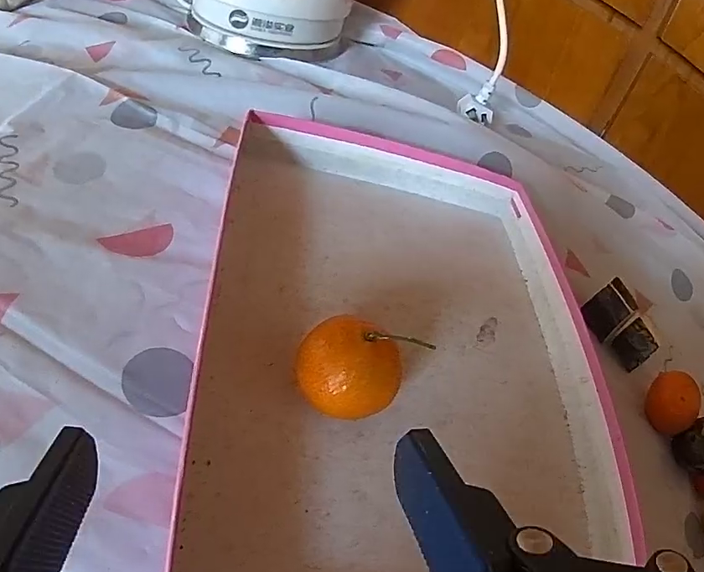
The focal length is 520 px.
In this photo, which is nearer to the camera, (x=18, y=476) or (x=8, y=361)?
(x=18, y=476)

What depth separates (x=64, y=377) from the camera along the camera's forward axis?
17.5 cm

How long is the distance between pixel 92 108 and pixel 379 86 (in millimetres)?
223

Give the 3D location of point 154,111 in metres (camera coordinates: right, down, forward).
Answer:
(-0.128, -0.118, 0.313)

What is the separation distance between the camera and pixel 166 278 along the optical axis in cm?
22.7

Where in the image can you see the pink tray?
(202, 383)

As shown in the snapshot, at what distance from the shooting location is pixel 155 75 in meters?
0.342

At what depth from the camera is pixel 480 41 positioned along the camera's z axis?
20.20 inches

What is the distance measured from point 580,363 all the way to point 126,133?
29.8 cm

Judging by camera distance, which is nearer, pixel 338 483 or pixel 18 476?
pixel 18 476

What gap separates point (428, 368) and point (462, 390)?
2.0 cm

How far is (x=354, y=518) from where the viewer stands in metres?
0.180

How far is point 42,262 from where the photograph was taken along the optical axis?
0.207 m

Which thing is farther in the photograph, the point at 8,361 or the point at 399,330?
the point at 399,330

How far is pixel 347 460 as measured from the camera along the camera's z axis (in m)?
0.195

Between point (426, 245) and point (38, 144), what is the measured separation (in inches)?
9.57

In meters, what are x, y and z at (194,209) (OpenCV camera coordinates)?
(-0.084, -0.042, 0.266)

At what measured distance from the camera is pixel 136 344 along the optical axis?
0.197 m
